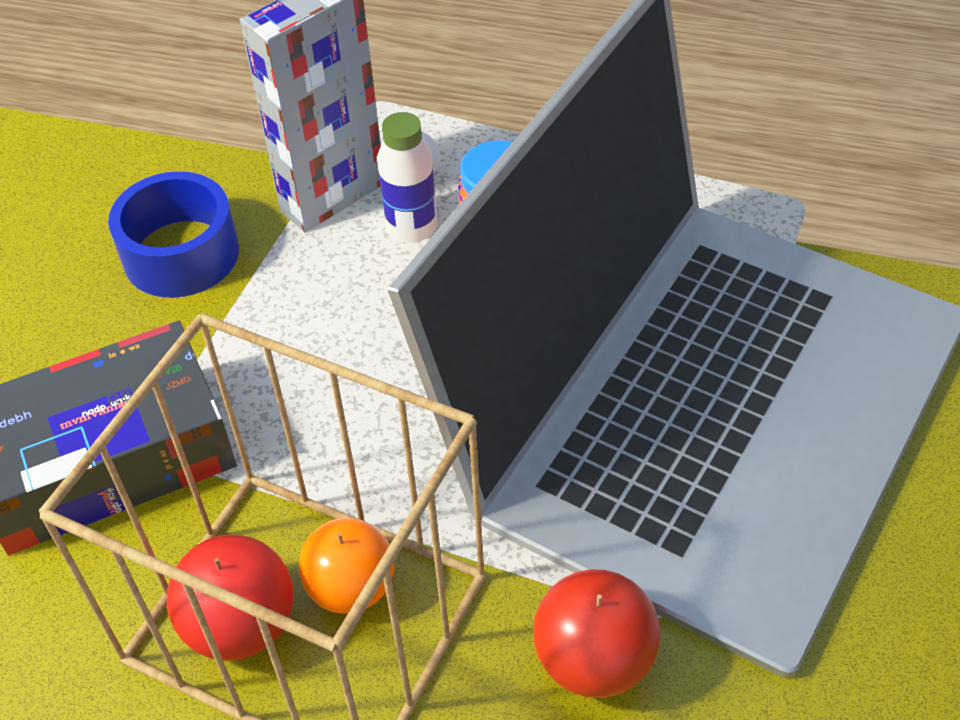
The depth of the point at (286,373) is 97.6cm.
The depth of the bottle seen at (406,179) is 100.2cm.
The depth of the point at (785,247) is 102.4cm.
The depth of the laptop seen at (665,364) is 95.3cm.
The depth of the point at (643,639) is 76.6cm.
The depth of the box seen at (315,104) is 98.6cm.
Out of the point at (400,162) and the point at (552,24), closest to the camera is the point at (400,162).
